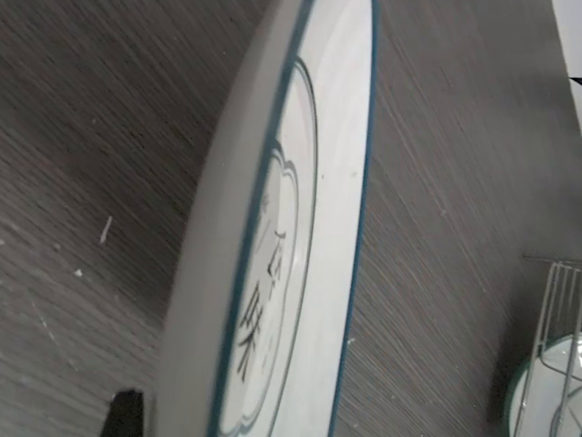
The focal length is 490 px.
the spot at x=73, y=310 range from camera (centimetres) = 17.7
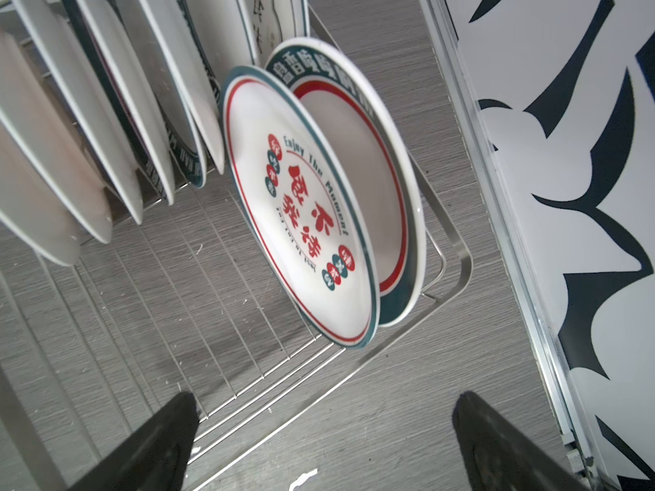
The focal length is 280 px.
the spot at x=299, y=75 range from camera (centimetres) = 16.1
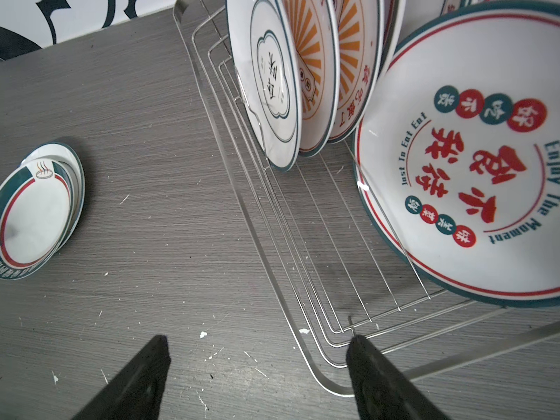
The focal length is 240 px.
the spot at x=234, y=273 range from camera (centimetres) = 31.2
